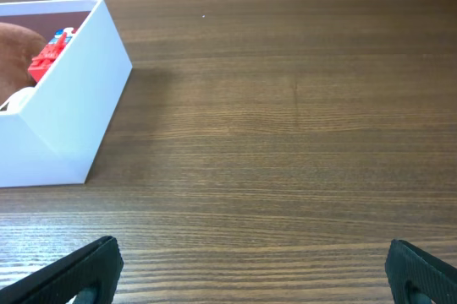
How far ahead of the fingertips, along the approach axis, is the plush near (x=13, y=43)? Report lengths in cm. Tell me briefly.
Around 22.6 centimeters to go.

Where's the plush near (x=13, y=43) relative to the claw, left or right? Tell me briefly.
Left, as far as I can tell.

Tell me the up/down offset of the plush near (x=13, y=43) relative to the end effector's line of sight in the wrist image. Report lengths in cm. Tell me briefly.
Estimate: 5.6 centimeters up.

